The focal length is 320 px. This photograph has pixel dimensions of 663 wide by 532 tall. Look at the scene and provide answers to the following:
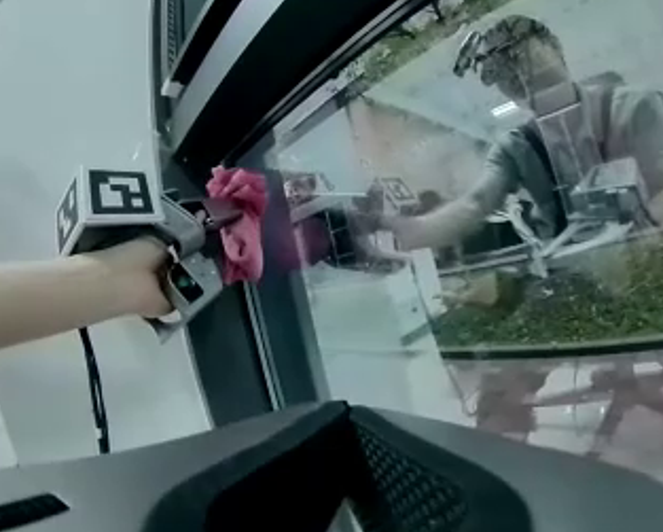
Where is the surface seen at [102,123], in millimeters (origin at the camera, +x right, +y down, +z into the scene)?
(-362, -216, 419)

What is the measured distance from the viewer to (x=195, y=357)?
0.44 m

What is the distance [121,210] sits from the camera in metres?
0.23

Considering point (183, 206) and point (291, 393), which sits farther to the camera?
point (291, 393)

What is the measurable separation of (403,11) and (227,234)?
0.930 ft

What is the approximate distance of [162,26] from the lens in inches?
16.88

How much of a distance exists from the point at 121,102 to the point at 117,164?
0.364 ft

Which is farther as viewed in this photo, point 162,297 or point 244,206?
point 244,206

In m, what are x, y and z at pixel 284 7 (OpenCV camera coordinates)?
(-0.042, -0.211, 0.217)

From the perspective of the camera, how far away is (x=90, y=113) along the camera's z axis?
1.334ft

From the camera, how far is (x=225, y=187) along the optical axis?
35.9cm

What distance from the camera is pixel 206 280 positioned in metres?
0.28

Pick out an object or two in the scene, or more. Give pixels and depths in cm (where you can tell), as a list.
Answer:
- glass (634, 136)
- cloth (242, 255): 35.0 cm

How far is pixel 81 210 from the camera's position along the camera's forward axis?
0.678 ft

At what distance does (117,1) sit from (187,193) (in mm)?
422

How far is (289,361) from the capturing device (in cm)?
51.2

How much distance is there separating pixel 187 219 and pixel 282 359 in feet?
1.01

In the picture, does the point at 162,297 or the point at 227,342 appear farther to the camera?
the point at 227,342
